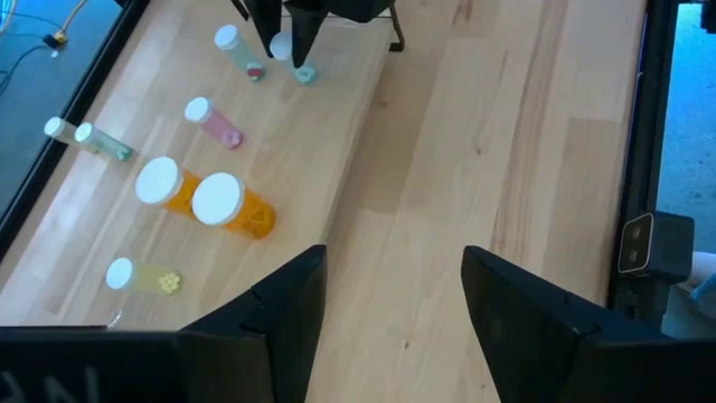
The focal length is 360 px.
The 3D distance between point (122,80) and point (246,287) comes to forty-four centimetres.
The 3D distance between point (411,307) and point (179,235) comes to twenty-five centimetres.
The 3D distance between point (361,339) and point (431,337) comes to six centimetres.
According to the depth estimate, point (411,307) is thirty-three centimetres from the camera.
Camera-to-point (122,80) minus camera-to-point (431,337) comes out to twenty-four centimetres.
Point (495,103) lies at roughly thirty-eight centimetres from the camera.
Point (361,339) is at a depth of thirty-four centimetres.
